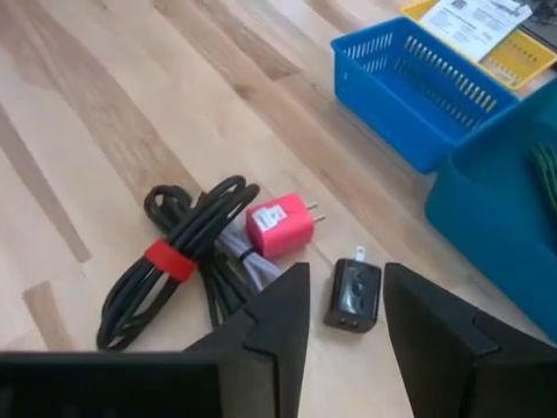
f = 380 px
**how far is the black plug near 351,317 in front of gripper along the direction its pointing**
10.2 centimeters

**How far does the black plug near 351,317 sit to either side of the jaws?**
right by 1.3 centimeters

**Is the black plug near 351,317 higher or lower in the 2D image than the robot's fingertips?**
lower

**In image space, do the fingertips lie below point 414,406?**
no

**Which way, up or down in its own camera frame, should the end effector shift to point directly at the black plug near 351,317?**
down

